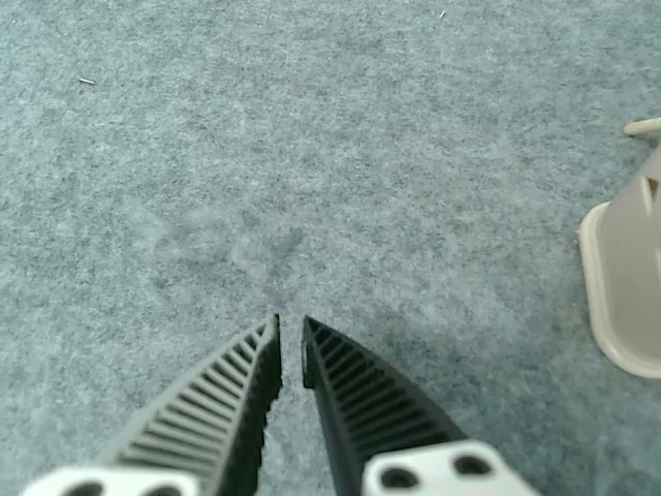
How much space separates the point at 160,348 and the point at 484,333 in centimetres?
11.1

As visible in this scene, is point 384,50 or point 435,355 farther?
point 384,50

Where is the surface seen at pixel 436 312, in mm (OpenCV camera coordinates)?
(40, 24, 163)

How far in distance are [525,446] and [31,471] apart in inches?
6.08

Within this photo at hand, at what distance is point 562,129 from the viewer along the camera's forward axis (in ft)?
0.634

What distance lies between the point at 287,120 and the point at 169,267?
3.11 inches

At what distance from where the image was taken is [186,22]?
0.745 feet

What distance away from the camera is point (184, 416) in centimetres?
8.8

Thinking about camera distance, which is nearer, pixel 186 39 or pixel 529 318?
pixel 529 318

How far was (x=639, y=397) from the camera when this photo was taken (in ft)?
0.488

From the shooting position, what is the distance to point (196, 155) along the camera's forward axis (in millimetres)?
194

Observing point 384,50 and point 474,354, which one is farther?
point 384,50

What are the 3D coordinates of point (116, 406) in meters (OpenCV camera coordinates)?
(-0.067, 0.054, 0.155)

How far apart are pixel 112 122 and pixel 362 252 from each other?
12.1cm

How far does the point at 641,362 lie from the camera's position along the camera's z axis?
14.8 centimetres

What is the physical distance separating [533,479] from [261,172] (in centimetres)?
14.1

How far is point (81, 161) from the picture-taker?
0.193 metres

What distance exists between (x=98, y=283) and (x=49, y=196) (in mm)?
44

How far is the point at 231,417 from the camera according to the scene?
0.284 feet

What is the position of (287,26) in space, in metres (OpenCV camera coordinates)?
(-0.016, -0.103, 0.224)

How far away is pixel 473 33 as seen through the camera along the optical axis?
0.218m
